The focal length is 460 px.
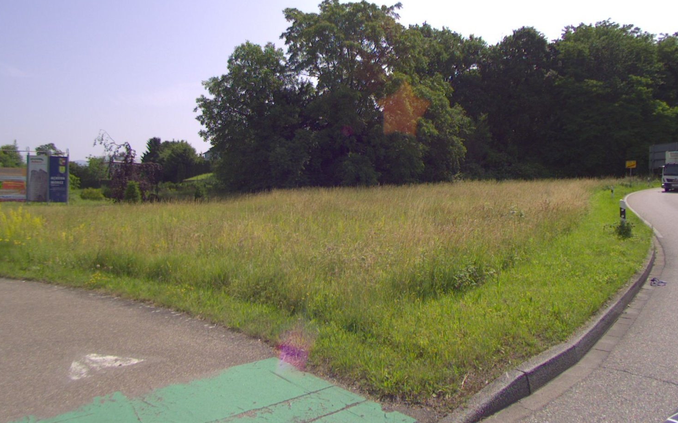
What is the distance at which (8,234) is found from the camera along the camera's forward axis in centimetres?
959

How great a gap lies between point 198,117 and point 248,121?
244 inches

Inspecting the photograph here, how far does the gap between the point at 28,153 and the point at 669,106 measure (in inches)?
2884

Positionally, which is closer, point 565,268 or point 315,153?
point 565,268

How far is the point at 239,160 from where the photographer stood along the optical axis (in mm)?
46133

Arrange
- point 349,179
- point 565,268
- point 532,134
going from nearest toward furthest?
1. point 565,268
2. point 349,179
3. point 532,134

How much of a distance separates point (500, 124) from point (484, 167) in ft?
27.3

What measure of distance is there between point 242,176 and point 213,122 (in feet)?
19.8

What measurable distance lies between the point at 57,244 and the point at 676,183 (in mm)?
48706

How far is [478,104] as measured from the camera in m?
67.3

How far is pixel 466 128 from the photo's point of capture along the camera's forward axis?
57.5m

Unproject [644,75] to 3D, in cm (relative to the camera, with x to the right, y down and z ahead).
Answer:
(3987, -1719, 6140)

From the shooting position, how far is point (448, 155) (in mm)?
57072

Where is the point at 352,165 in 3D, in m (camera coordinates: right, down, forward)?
(1.18, -4.12, 41.72)

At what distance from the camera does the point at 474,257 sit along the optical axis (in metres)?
7.24

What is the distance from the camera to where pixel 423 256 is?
6642 mm

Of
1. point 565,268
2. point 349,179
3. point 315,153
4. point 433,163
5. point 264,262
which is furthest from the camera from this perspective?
point 433,163

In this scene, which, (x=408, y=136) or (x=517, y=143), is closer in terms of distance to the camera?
(x=408, y=136)

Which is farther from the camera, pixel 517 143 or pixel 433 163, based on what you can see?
pixel 517 143

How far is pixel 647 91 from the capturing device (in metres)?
60.6

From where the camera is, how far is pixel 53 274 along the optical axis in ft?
24.1

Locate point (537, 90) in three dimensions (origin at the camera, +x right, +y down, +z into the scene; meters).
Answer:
(29.01, -17.11, 67.85)

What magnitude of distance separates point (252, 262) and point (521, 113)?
6652 centimetres
